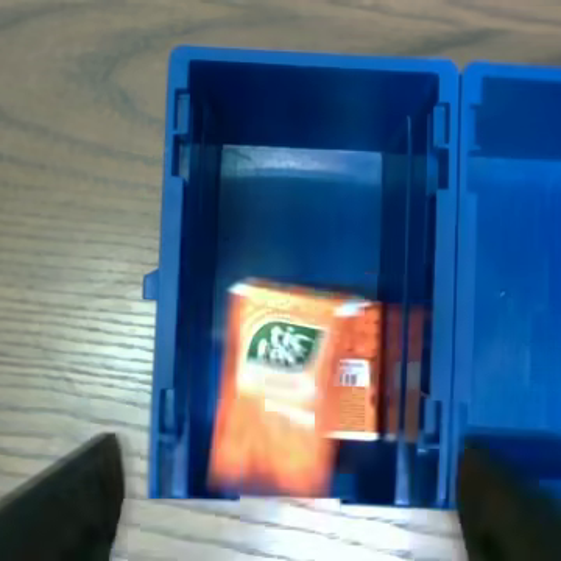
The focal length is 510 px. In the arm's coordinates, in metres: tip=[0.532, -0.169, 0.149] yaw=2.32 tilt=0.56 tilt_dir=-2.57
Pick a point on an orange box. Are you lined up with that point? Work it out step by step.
Orange box: pixel (293, 396)
Going straight down, the gripper lands at: (268, 392)
Offset right in the image: about 0.011 m
Offset up in the image: about -0.002 m
Image right, in the arm's axes = (cos(yaw), sin(yaw)) = (cos(2.32), sin(2.32)) = (-0.681, 0.732)
Image up, in the arm's axes = (-sin(yaw), cos(yaw)) = (-0.732, -0.681)
Move = offset right * image right + offset up * image up = 0.011 * (-0.681, 0.732) + (-0.002) * (-0.732, -0.681) = (-0.006, 0.009) m
Target = tip + move = (0.532, -0.169) + (-0.006, 0.009) = (0.526, -0.160) m
Length of the move = sqrt((-0.006)^2 + 0.009^2) = 0.011 m
Lined up (within 0.02 m)? 0.011 < 0.02, so yes
